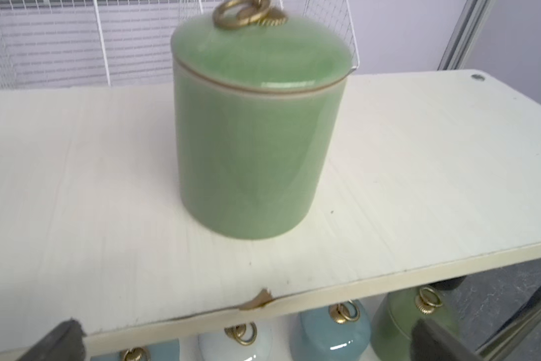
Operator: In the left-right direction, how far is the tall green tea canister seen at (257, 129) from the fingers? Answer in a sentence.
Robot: The lateral move that lines the hand up with the tall green tea canister seen at (257, 129) is 0.7 centimetres to the right.
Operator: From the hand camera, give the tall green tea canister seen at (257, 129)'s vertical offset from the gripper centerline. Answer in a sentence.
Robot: To bring the jaws onto the tall green tea canister seen at (257, 129) vertically in the wrist view, the gripper should travel 3.6 centimetres up.
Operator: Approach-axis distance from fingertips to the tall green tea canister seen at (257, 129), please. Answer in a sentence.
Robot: In the gripper's forward direction, the gap from the tips to the tall green tea canister seen at (257, 129) measures 5.7 centimetres.
